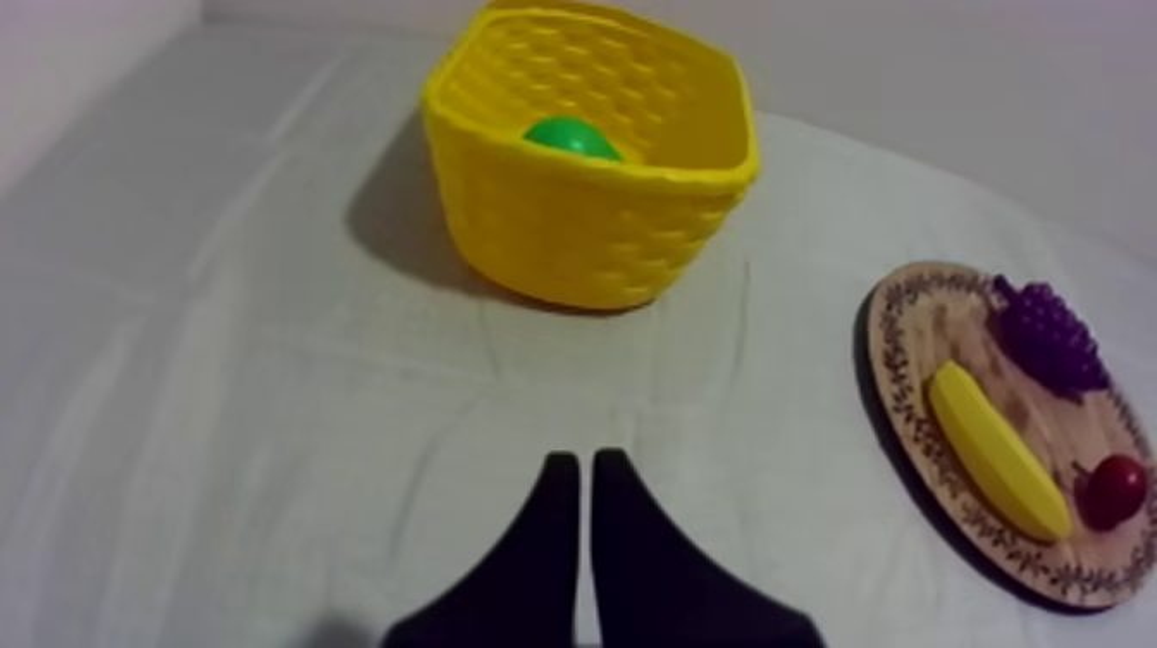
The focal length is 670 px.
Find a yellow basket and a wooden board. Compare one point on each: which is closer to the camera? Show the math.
Yellow basket: at (581, 228), depth ≈ 34.5 cm
Wooden board: at (934, 300), depth ≈ 49.6 cm
Compare the depths: 34.5 < 49.6
Answer: yellow basket
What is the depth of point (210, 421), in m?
0.298
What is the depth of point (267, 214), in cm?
41.0
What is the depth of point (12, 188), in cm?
36.9
